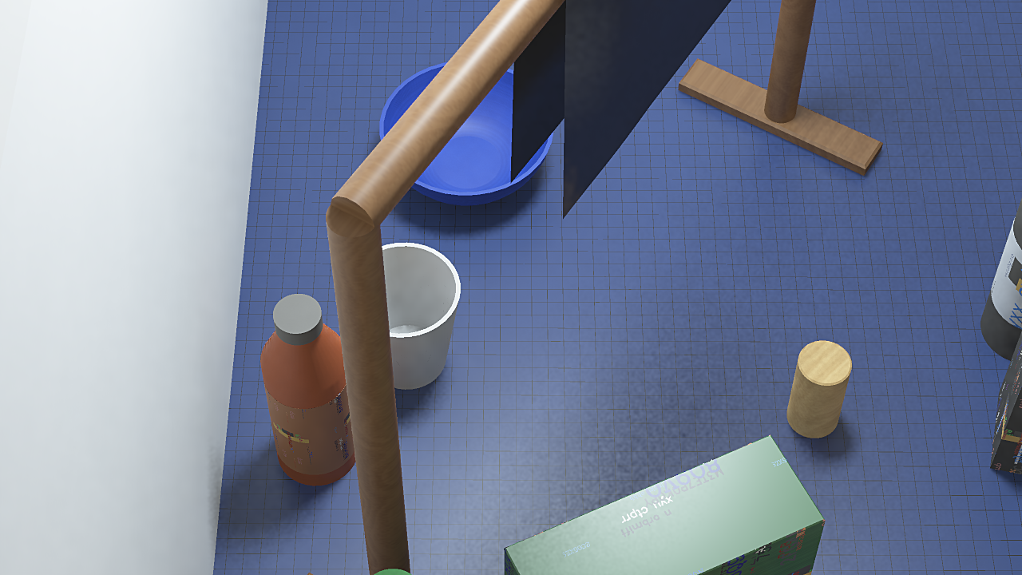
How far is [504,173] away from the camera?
1.523 meters

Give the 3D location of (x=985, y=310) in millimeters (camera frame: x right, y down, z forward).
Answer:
(335, 16, 1435)

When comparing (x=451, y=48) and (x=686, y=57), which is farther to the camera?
(x=451, y=48)

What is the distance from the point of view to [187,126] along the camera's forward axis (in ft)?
4.027

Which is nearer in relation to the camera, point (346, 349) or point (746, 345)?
point (346, 349)

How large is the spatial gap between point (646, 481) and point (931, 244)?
29.4 centimetres

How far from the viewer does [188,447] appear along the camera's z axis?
123.3 cm

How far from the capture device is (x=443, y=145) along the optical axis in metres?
0.945

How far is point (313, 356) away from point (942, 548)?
1.435 feet

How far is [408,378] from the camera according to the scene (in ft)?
4.601

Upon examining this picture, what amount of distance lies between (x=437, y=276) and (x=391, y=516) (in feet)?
0.986

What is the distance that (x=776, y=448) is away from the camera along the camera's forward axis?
44.16 inches

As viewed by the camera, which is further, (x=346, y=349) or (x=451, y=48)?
(x=451, y=48)

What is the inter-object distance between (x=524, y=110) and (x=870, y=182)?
49.7cm

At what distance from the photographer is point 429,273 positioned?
1400 millimetres

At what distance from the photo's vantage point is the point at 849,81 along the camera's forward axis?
1.582m

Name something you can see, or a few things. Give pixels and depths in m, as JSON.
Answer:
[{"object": "cylinder", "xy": [818, 389], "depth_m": 1.345}]

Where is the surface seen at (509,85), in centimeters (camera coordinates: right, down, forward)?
(-0.2, -15.2, 153.4)
